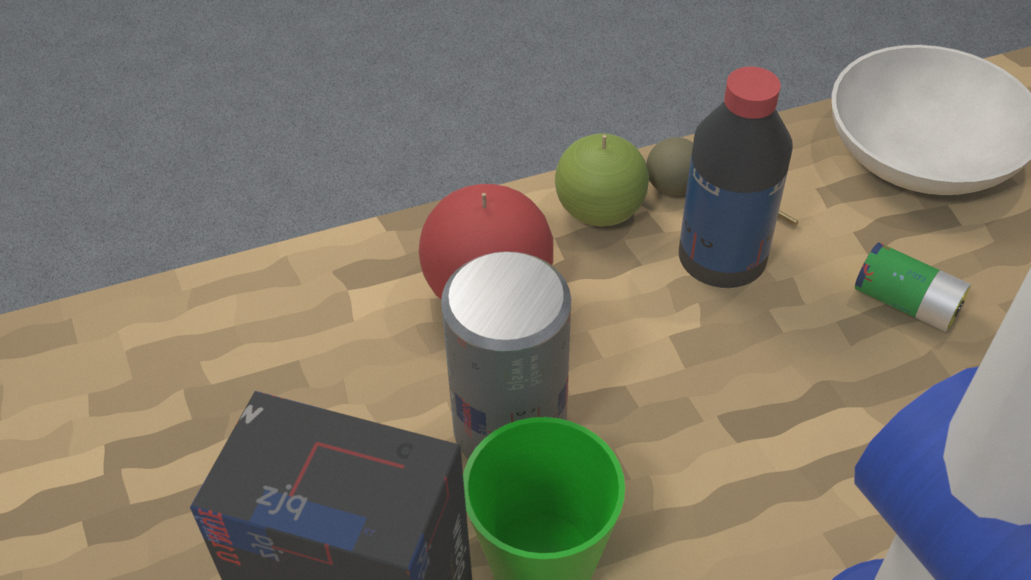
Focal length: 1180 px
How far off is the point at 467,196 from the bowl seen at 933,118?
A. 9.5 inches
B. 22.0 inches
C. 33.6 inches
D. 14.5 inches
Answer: D
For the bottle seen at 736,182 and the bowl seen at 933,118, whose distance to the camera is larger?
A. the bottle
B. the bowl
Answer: B
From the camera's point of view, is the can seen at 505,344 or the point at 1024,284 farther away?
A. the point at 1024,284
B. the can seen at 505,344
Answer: B
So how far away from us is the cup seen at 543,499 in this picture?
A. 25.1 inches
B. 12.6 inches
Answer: A
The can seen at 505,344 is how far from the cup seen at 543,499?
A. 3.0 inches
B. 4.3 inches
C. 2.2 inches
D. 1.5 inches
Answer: B
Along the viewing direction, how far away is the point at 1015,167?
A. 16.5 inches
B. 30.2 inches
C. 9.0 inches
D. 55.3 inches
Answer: B
